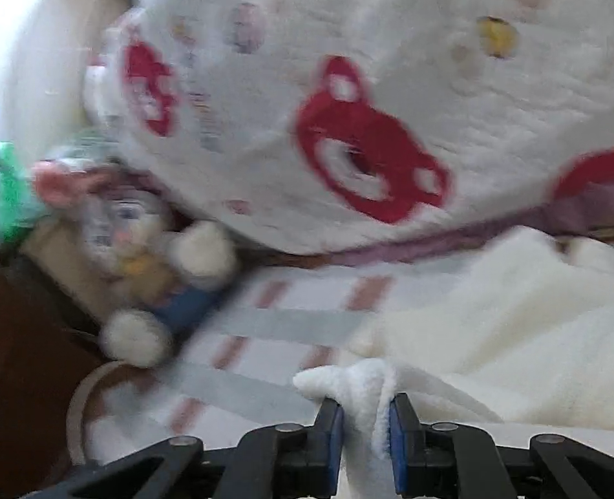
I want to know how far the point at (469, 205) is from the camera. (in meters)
about 0.566 m

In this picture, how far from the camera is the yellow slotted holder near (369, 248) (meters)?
no yellow slotted holder visible

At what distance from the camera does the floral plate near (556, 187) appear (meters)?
not visible

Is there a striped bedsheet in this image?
yes

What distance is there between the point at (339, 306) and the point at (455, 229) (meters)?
about 0.201 m

